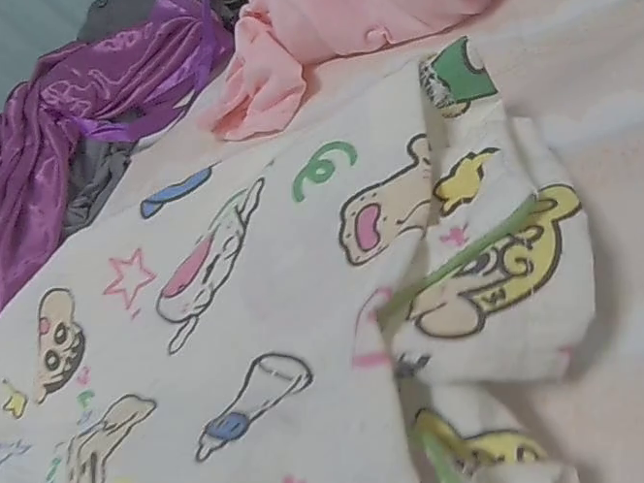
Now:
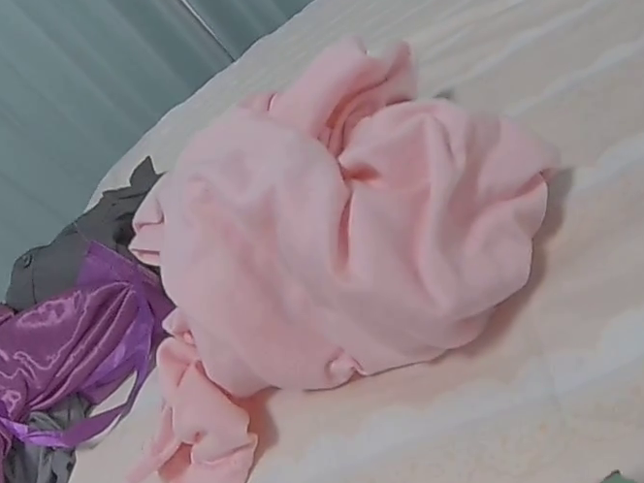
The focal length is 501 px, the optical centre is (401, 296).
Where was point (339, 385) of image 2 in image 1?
[373, 50]
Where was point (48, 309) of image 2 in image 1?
[121, 38]
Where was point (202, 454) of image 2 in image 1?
[260, 100]
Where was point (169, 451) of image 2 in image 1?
[234, 102]
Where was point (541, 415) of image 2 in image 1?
[510, 44]
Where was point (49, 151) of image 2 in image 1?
out of view
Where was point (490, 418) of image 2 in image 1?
[476, 49]
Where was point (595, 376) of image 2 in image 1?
[549, 23]
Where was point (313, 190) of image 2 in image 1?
out of view
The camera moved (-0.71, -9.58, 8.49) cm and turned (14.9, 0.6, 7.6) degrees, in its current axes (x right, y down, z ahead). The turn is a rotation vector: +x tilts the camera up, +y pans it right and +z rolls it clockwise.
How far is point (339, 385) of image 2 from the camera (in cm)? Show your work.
In image 1: (373, 50)
Lens distortion: too large to triangulate
Depth by eye ≈ 19.9 cm
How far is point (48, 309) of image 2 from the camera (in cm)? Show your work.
In image 1: (121, 38)
Lens distortion: too large to triangulate
Depth by eye ≈ 32.0 cm
